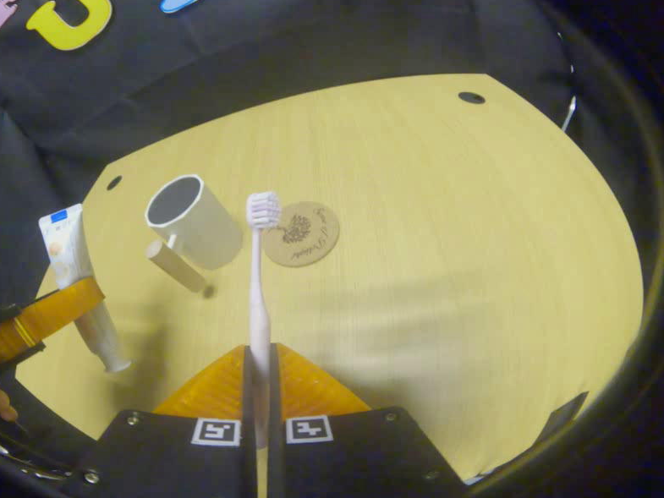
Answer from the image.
- What is the depth value of the cup @ [191, 220] (mm)?
- about 235 millimetres
- What is the depth value of the bare coaster @ [301, 233] (mm)?
- about 305 millimetres
- What is the depth value of the spot at pixel [114, 132] (mm)?
- about 546 millimetres
- What is the depth value of the spot at pixel [113, 243] (mm)?
- about 378 millimetres
- What is the depth value of the spot at pixel [160, 320] (mm)?
- about 270 millimetres
- What is the depth value of the spot at pixel [420, 260] (mm)?
- about 263 millimetres
- Find which of the spot at pixel [114, 410] and the spot at pixel [75, 291] lies farther from the camera.
- the spot at pixel [114, 410]
- At what distance from the camera does the spot at pixel [326, 196] appear (mm)?
- about 338 millimetres
